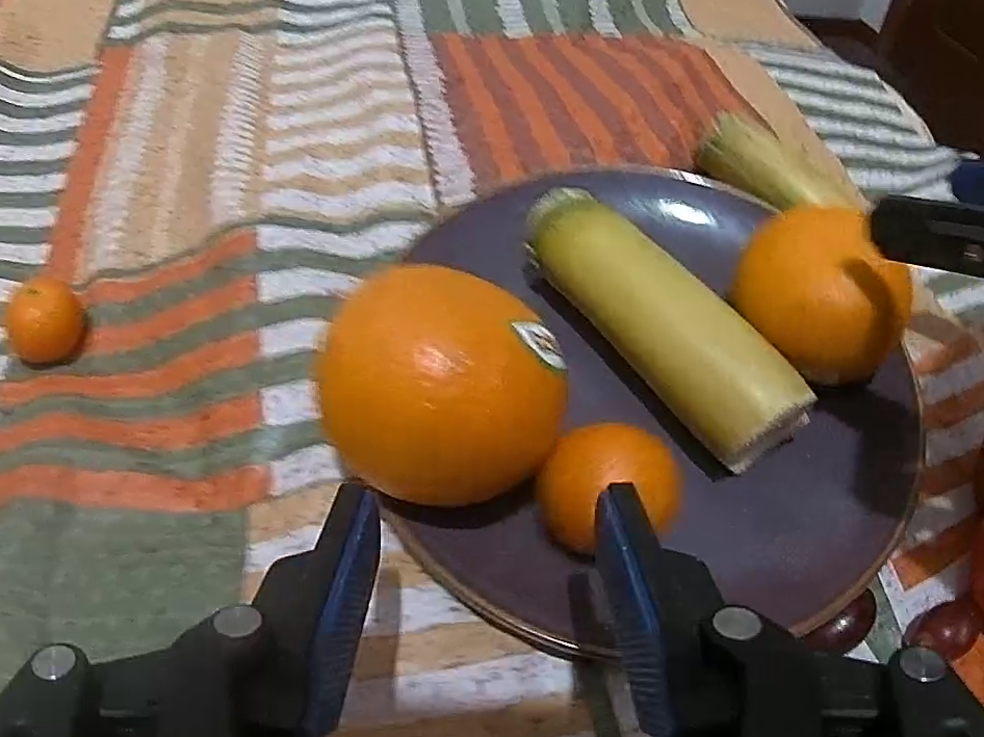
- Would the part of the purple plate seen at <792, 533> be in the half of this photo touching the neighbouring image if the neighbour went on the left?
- no
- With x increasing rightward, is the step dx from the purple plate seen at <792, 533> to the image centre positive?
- no
